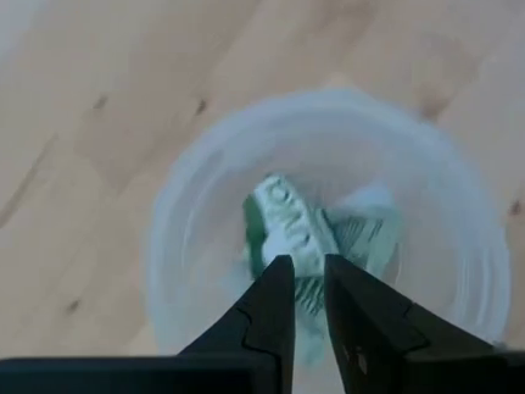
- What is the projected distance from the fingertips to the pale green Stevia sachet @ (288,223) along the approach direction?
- Estimated 1.7 inches.
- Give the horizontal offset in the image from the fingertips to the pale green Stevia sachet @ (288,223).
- Looks like 0.1 inches to the left.
